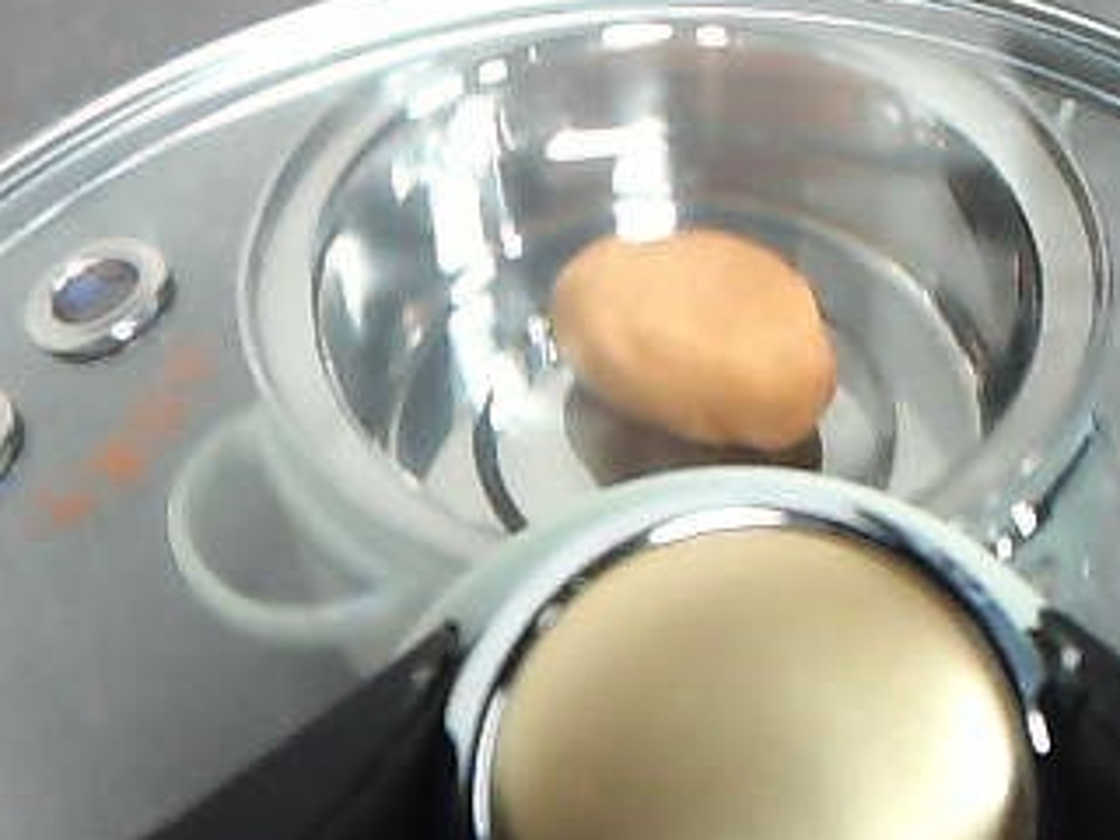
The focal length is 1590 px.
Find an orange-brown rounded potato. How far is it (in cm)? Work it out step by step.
Position in the image: (698, 330)
Edges: (554, 318), (832, 351)
Apparent size = √((832 - 554)² + (351 - 318)²) = 280 px
Real size ≈ 8.3 cm
Distance = focal length × real size / apparent size = 1590 × 8.3 / 280 = 47.1 cm
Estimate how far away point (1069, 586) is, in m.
0.513
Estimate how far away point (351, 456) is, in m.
0.381
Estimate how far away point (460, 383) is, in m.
0.462
